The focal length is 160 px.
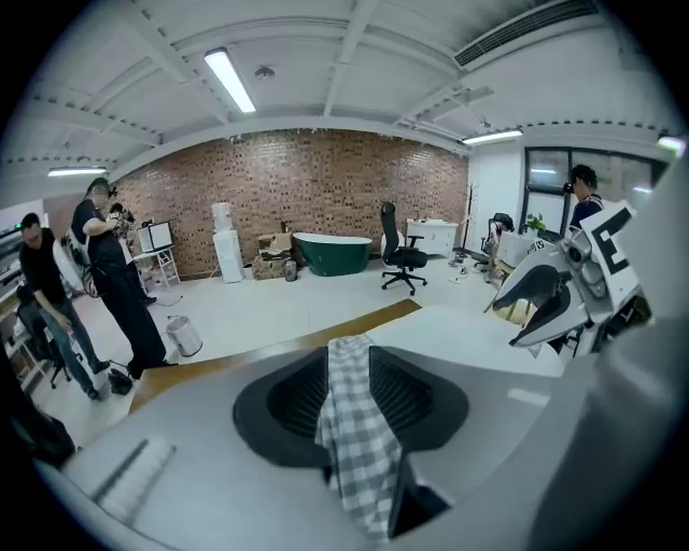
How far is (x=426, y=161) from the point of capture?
9.818 ft

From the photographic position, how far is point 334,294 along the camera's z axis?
2.093 m

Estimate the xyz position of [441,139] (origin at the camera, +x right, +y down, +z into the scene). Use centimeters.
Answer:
(215.7, -298.4, 282.4)

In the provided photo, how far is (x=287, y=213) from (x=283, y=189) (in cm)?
40.9

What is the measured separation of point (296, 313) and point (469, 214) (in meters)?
4.377

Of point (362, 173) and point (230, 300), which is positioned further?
point (362, 173)

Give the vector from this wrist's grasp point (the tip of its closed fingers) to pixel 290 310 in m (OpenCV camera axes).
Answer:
(-0.660, 0.413, 1.658)

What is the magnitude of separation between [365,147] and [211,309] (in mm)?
3558

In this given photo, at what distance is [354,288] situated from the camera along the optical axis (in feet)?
7.271

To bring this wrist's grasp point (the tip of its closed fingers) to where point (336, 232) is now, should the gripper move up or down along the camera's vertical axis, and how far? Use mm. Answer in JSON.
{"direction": "up", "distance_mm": 736}

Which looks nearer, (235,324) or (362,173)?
(235,324)

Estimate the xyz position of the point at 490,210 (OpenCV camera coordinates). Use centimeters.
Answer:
(324.4, -134.7, 288.4)

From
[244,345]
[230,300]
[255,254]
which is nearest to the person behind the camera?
[244,345]

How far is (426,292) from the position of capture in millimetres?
2080

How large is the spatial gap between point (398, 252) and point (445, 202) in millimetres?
2534

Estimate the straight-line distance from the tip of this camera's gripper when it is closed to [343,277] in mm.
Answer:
2471

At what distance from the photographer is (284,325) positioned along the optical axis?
153.9 centimetres

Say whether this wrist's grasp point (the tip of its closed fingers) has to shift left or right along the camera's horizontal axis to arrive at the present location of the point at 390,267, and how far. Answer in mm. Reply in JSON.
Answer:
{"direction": "right", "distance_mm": 765}

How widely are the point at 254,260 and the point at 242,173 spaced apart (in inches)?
58.18

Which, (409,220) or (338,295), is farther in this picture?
(409,220)

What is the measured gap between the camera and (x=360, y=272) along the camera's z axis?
271.9 centimetres

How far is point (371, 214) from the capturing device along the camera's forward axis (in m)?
3.071

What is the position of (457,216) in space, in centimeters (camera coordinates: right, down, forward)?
(286.8, -138.4, 370.8)

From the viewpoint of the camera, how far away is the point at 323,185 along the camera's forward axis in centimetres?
264.2

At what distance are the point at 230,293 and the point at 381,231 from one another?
9.486ft

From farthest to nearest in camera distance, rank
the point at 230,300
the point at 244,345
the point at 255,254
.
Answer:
the point at 255,254, the point at 230,300, the point at 244,345

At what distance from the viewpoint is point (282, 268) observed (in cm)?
251.9
